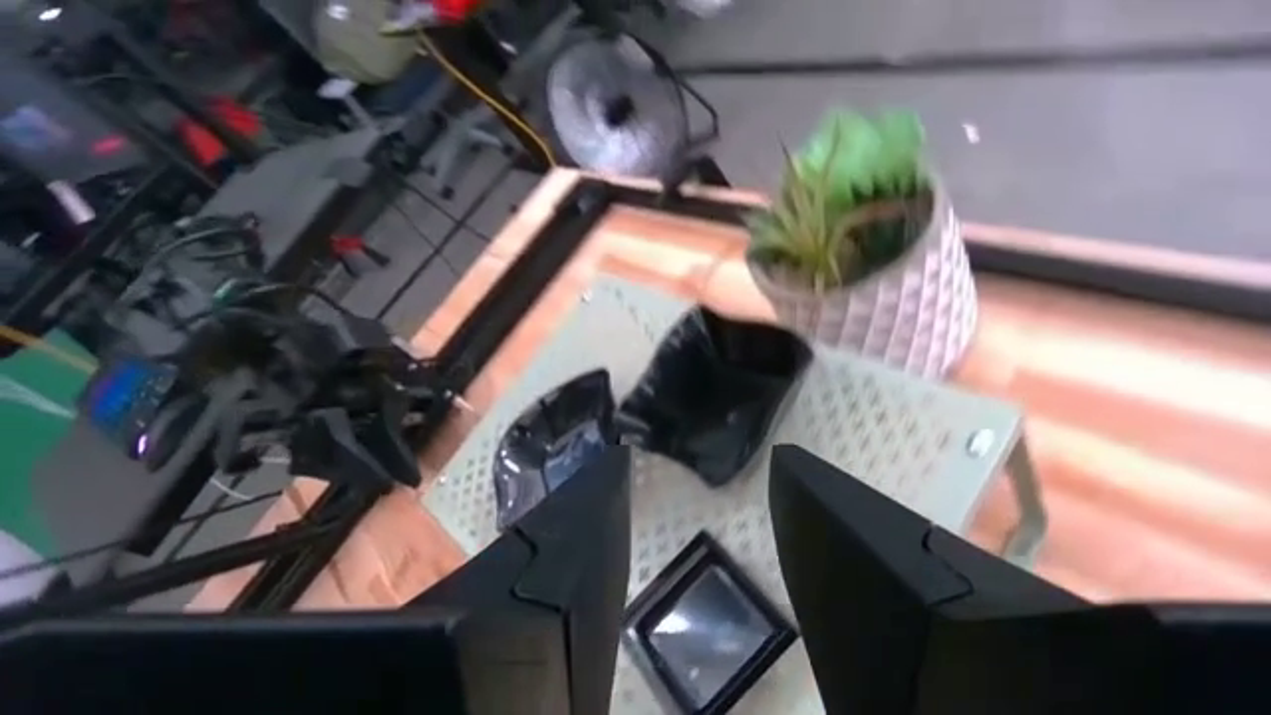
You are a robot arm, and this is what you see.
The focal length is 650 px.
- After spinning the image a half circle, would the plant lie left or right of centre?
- left
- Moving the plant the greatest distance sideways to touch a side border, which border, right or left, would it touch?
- left
